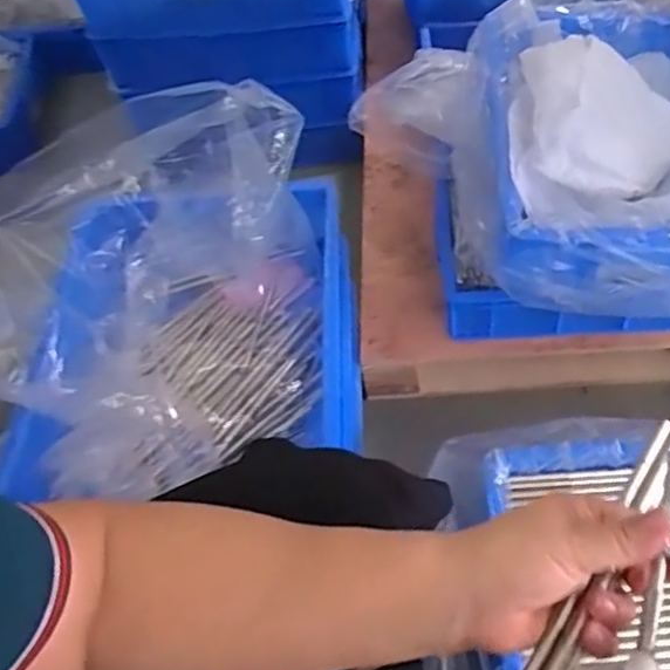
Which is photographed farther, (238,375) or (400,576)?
(238,375)

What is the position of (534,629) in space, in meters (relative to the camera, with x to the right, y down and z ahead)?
(0.109, 0.155, 0.359)

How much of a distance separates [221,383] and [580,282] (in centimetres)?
40.8

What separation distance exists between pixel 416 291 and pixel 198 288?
0.973ft

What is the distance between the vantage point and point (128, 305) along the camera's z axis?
31.22 inches

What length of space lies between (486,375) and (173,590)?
650mm

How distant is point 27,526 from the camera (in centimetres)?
35.4

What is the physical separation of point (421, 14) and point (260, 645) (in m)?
1.093

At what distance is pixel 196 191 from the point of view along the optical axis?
0.773 metres

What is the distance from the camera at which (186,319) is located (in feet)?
2.703

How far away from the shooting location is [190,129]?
0.680 meters

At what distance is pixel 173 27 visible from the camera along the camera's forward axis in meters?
1.037

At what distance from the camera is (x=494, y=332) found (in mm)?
878

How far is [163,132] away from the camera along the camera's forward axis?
688 mm

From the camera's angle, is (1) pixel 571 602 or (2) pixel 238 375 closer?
(1) pixel 571 602

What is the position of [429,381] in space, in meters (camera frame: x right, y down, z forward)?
(0.141, 0.062, 0.953)

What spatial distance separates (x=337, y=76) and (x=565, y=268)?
610mm

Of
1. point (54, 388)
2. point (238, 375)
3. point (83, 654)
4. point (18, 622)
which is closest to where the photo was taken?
point (18, 622)

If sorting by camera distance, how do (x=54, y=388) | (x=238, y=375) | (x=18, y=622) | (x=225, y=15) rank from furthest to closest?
(x=225, y=15), (x=238, y=375), (x=54, y=388), (x=18, y=622)

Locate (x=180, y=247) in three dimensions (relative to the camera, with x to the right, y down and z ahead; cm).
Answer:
(-16.9, -10.6, 80.3)

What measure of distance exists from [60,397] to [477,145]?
550 millimetres

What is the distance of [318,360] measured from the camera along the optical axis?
78.2 centimetres

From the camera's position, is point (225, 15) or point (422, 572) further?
point (225, 15)
